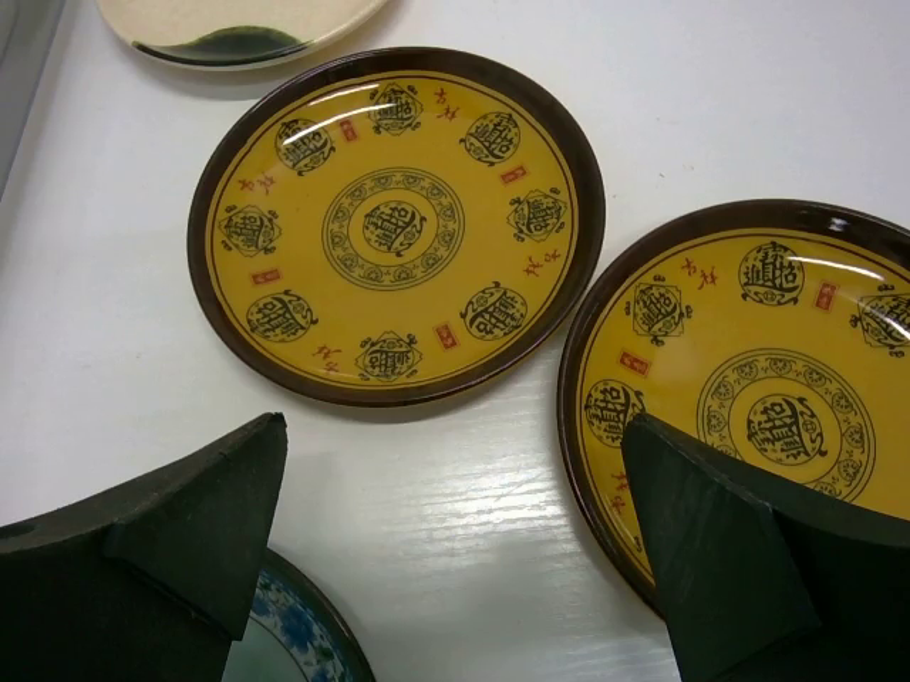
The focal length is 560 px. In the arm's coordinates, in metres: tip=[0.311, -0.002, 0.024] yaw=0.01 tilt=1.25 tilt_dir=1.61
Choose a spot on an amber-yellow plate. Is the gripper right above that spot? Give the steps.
Amber-yellow plate: pixel (395, 220)
Spot straight below the gripper: (466, 457)
Offset right in the picture ≈ -0.025 m
Offset up in the picture ≈ 0.090 m
Picture right, in the arm's axes = (cos(yaw), sin(yaw)) = (cos(0.01), sin(0.01)) = (1.000, 0.010)
Picture up, in the arm's axes = (-sin(yaw), cos(yaw)) = (-0.010, 1.000)
Move = offset right * picture right + offset up * picture up = -0.025 * (1.000, 0.010) + 0.090 * (-0.010, 1.000) = (-0.026, 0.090) m
Goal = tip + move = (0.311, -0.002) + (-0.026, 0.090) = (0.285, 0.088) m
Distance to move = sqrt((-0.026)^2 + 0.090^2) = 0.094 m
Lined up (within 0.02 m)? 0.094 >= 0.02, so no
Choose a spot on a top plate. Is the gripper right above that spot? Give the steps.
Top plate: pixel (201, 34)
Spot straight below the gripper: (466, 457)
Offset right in the picture ≈ -0.122 m
Offset up in the picture ≈ 0.200 m
Picture right, in the arm's axes = (cos(yaw), sin(yaw)) = (cos(0.01), sin(0.01)) = (1.000, 0.010)
Picture up, in the arm's axes = (-sin(yaw), cos(yaw)) = (-0.010, 1.000)
Move = offset right * picture right + offset up * picture up = -0.122 * (1.000, 0.010) + 0.200 * (-0.010, 1.000) = (-0.124, 0.199) m
Goal = tip + move = (0.311, -0.002) + (-0.124, 0.199) = (0.187, 0.197) m
Distance to move = sqrt((-0.124)^2 + 0.199^2) = 0.234 m
Lined up (within 0.02 m)? 0.234 >= 0.02, so no
